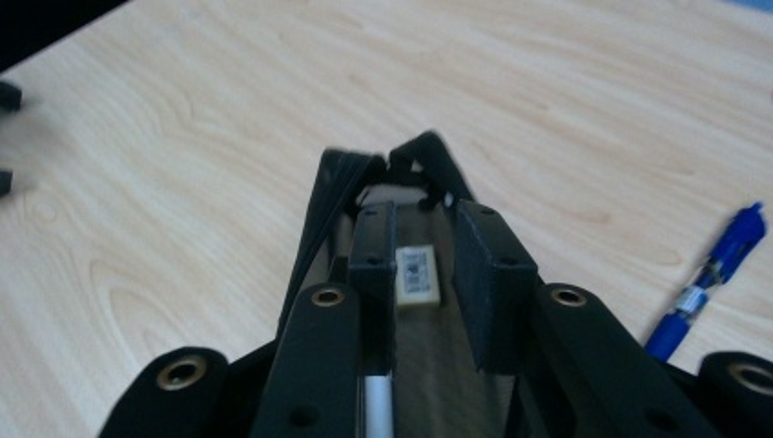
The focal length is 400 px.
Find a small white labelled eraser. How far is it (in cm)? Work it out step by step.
Pixel: (416, 274)
Endpoints: (412, 245), (418, 305)
Apparent size = √((418 − 412)² + (305 − 245)²) = 60 px
True size ≈ 3.5 cm
Depth = focal length × true size ÷ apparent size = 400 × 3.5 ÷ 60 = 23.3 cm
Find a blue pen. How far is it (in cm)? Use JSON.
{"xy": [704, 278], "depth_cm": 20.4}
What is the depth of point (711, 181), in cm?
24.2
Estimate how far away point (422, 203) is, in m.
0.249
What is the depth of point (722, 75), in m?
0.286
